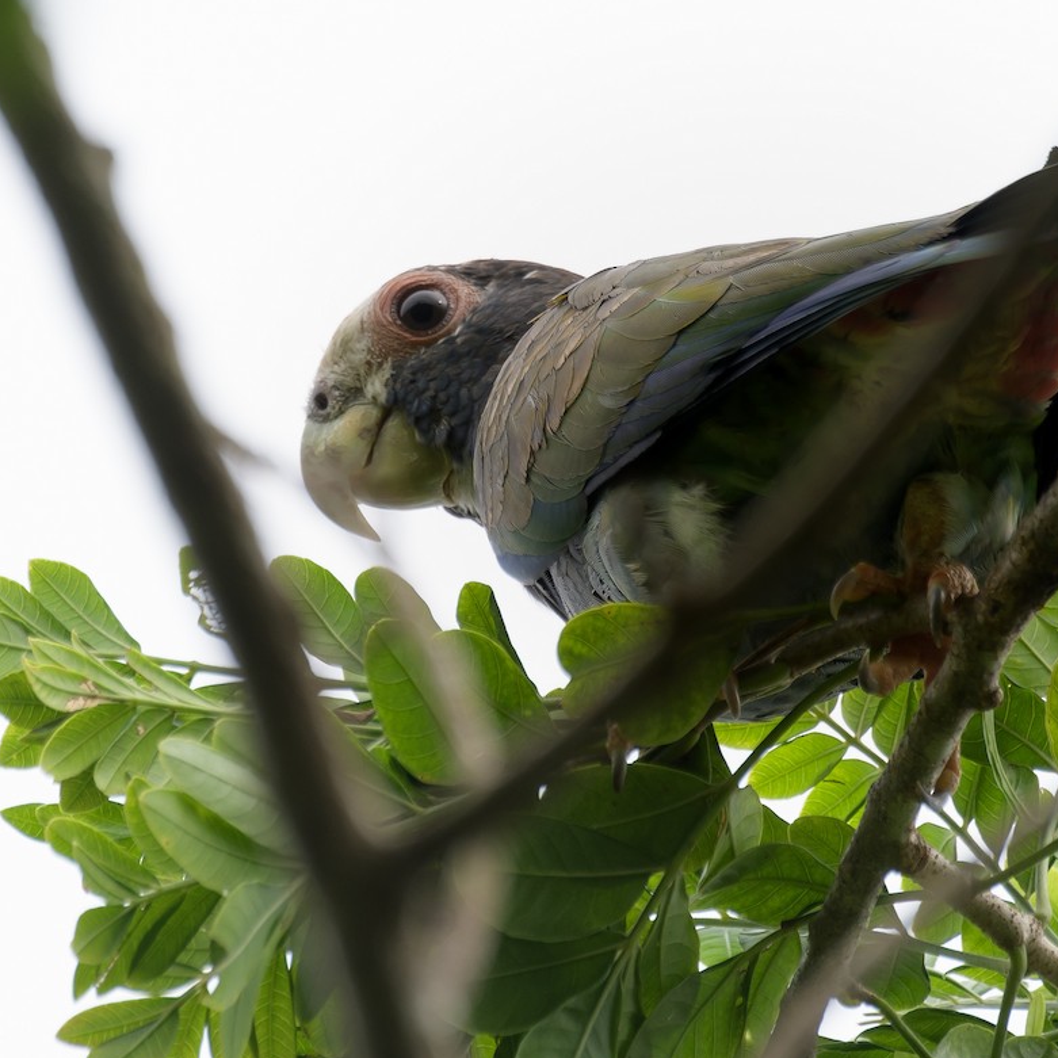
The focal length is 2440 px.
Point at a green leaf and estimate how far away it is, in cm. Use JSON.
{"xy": [596, 848], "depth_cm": 53.3}
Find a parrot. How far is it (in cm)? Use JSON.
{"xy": [737, 403], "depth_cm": 61.7}
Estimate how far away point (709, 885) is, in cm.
56.4
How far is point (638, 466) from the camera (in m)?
0.629
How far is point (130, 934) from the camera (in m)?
0.563
